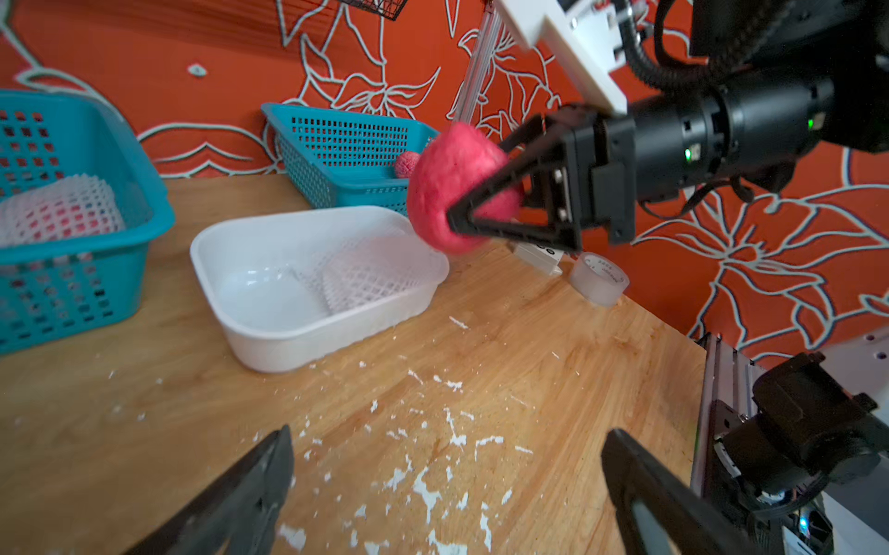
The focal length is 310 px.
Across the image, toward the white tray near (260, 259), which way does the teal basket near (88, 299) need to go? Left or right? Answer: right
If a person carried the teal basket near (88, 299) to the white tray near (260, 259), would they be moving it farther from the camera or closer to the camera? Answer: farther
